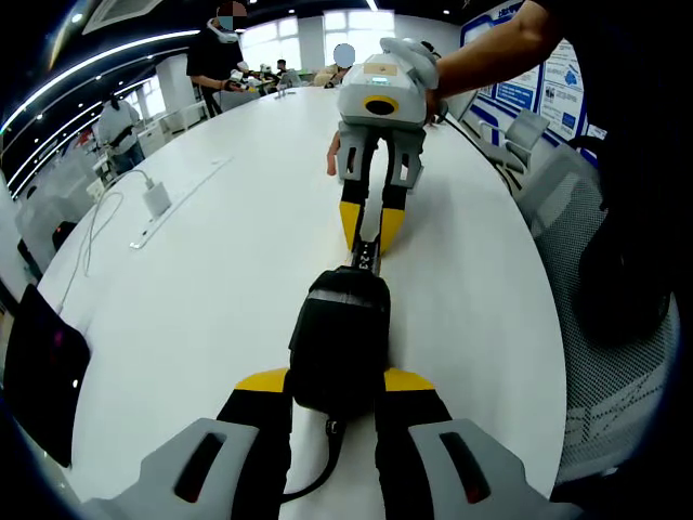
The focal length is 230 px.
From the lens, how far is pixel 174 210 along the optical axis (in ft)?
1.08

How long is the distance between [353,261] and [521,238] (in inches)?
9.95

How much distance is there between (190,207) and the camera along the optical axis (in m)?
0.33

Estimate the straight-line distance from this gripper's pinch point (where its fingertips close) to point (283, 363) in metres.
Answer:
0.08

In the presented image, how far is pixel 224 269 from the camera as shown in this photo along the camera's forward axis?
9.36 inches

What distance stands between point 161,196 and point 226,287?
0.26 m

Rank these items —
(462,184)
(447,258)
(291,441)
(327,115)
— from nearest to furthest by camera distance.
(291,441) → (447,258) → (462,184) → (327,115)

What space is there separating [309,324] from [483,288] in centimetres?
20.1

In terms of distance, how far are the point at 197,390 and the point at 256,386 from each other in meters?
0.12

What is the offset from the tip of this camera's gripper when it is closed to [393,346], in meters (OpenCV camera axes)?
(0.040, 0.009, 0.065)

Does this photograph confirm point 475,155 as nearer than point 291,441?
No

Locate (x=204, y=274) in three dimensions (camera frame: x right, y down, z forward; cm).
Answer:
(-16.0, 1.0, 23.3)

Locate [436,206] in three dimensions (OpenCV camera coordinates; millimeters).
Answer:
(134, -84, 299)

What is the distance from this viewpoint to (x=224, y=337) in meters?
0.19

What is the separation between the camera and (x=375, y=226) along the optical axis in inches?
10.68

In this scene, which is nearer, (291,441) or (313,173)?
(291,441)

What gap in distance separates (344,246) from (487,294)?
0.544 feet

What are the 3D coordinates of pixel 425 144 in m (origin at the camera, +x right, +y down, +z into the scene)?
(0.196, -0.286, 0.464)

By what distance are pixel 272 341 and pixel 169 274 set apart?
0.18 m

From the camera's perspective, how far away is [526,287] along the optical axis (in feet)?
0.68

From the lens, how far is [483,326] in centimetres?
18.6

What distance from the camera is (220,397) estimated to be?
151 millimetres

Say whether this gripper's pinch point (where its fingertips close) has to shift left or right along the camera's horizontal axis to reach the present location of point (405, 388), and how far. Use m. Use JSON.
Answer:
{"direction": "right", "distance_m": 0.024}

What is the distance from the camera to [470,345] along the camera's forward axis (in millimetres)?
176

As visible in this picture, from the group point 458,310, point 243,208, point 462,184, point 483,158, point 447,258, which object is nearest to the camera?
point 458,310

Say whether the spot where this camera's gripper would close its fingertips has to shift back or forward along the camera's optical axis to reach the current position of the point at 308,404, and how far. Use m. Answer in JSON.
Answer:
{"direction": "back", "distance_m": 0.018}

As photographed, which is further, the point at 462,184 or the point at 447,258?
the point at 462,184
